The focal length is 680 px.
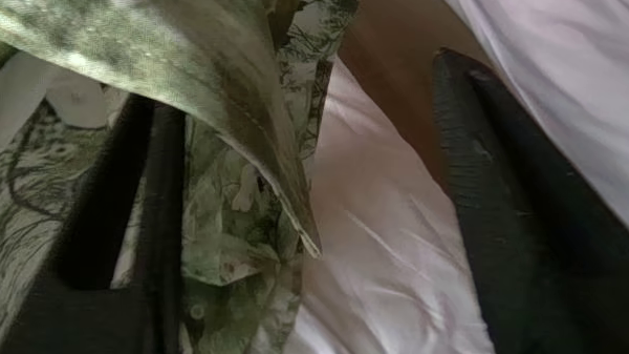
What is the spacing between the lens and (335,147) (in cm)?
72.2

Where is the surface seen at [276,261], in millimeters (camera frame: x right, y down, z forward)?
(-36, 73, 604)

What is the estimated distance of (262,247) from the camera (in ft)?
1.975

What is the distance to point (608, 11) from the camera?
3.544 ft

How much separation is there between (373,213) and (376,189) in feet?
0.100

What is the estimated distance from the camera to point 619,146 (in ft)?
3.678

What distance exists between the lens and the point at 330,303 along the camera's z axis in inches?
24.67

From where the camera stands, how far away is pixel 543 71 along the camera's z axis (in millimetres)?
1172

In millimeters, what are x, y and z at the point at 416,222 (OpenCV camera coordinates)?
(101, 44, 711)

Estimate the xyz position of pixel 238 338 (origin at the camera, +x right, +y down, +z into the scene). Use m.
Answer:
(-0.065, 0.131, 0.564)

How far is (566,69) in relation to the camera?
114.2cm

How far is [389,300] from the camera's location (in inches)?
25.61

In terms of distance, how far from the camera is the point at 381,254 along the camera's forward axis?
67.3 centimetres
